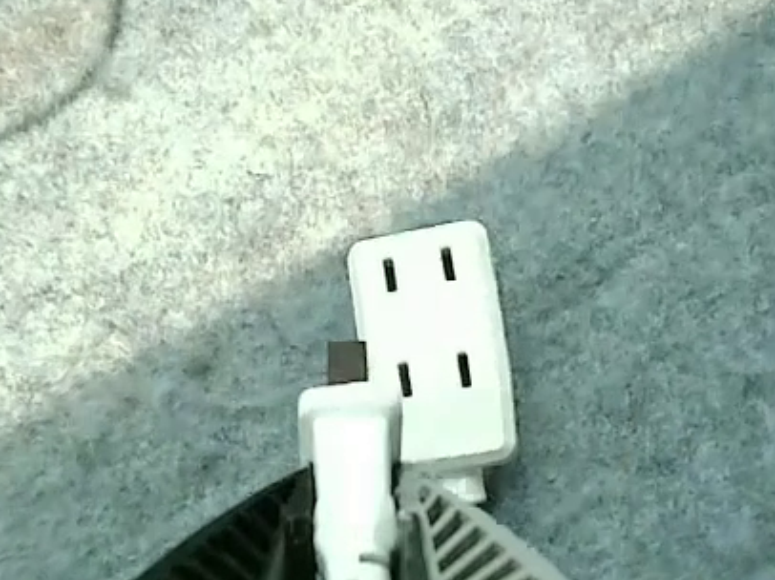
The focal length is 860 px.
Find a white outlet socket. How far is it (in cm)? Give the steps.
Pixel: (430, 344)
Edge pixels: (412, 231), (456, 472)
Size in the image = √((456 - 412)² + (472 - 231)²) = 245 px
True size ≈ 5.0 cm
Distance from the camera = focal length × true size / size in the image = 860 × 5.0 / 245 = 17.6 cm
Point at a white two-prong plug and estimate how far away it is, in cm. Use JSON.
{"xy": [352, 489], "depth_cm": 12.3}
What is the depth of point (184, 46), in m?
0.205
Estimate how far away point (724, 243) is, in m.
0.210
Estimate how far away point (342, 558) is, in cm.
11.9
